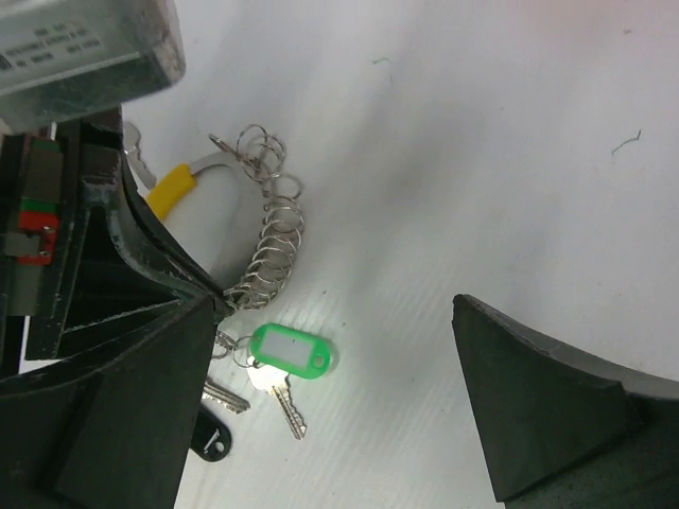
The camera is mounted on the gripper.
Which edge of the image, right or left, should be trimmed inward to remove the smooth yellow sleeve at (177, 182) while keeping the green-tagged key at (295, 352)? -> left
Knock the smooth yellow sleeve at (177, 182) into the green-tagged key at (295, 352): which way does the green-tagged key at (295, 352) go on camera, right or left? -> right
